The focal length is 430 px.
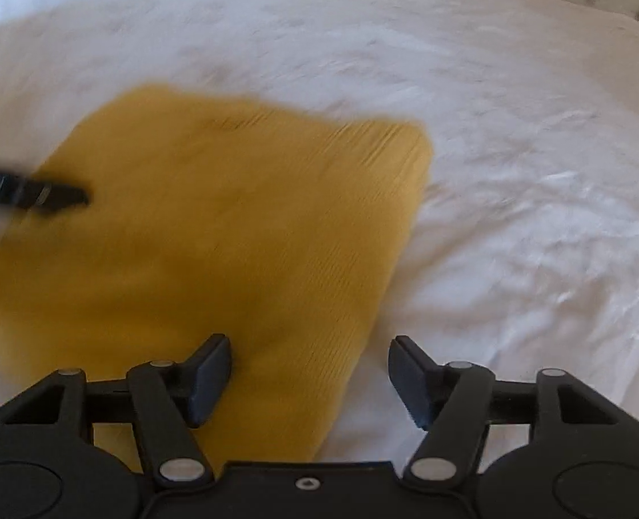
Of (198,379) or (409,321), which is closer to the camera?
(198,379)

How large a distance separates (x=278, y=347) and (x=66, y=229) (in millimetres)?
110

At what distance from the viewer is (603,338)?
17.1cm

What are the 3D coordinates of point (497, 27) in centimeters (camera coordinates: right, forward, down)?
(35.6, 70.0, -45.7)

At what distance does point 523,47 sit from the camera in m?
0.623

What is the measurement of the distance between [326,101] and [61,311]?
295mm

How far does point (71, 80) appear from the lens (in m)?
0.388

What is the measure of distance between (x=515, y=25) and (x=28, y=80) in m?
0.868

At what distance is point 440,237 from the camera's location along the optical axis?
212 millimetres

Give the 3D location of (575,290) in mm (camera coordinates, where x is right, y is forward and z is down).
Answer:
(133, 193, 17)

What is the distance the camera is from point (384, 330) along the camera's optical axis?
0.545ft

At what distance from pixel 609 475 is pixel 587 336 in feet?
0.487

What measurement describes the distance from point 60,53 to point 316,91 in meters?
0.375

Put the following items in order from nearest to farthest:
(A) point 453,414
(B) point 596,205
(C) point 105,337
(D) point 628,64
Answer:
(A) point 453,414
(C) point 105,337
(B) point 596,205
(D) point 628,64

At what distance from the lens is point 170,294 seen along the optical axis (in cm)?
14.3

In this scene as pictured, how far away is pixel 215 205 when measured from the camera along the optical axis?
18.5cm

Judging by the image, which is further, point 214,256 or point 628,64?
point 628,64

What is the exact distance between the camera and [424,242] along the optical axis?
0.685ft

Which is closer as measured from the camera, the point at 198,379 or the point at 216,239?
the point at 198,379

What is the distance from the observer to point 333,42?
500 mm

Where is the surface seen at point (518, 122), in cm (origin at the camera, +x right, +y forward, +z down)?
(20.3, 38.4, -13.8)

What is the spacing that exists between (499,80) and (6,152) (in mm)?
547

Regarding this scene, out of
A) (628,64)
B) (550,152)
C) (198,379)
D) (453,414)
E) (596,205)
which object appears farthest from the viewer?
(628,64)
